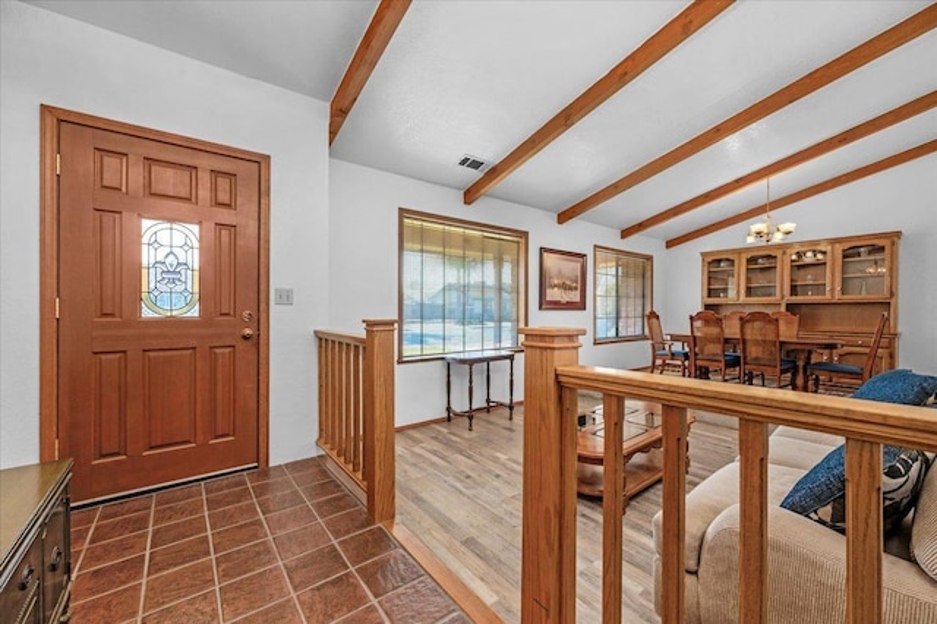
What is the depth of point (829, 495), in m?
1.021
